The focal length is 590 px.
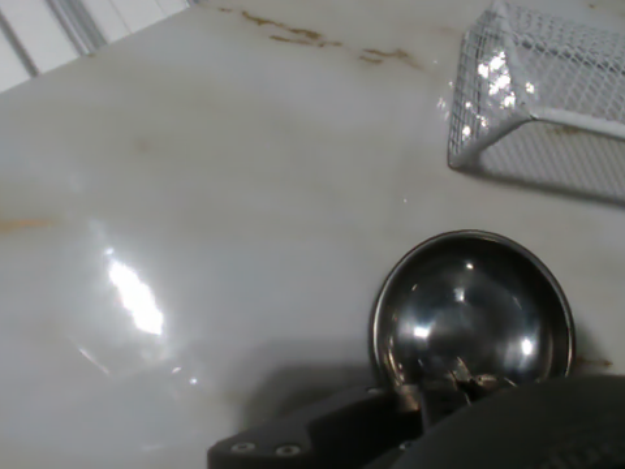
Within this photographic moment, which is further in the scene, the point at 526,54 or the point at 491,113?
the point at 526,54

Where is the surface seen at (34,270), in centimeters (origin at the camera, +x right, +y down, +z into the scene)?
(-9.2, 1.2, 20.0)

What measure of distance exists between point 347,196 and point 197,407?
0.093 metres

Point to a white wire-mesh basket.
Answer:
(593, 106)

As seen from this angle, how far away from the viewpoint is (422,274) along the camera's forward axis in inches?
8.37

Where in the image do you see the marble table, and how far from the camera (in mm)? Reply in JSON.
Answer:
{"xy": [176, 196], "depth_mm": 214}

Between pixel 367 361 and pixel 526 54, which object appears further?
pixel 526 54

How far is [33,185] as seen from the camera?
0.675 feet

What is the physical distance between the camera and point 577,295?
0.235m

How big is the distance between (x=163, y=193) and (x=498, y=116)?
119 mm

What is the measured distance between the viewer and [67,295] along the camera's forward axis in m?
0.201

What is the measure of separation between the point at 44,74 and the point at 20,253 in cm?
6.4

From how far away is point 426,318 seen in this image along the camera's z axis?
0.698 ft

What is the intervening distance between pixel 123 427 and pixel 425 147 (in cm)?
15.1

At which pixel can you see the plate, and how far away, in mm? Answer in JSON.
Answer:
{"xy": [473, 313], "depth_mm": 213}

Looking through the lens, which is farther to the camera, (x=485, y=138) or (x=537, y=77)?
(x=537, y=77)

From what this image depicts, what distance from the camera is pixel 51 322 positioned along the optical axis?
0.650 feet

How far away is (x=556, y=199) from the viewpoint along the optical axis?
24.2cm

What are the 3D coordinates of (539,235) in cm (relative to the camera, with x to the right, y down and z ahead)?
(9.3, 0.0, 23.7)

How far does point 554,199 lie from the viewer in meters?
0.242
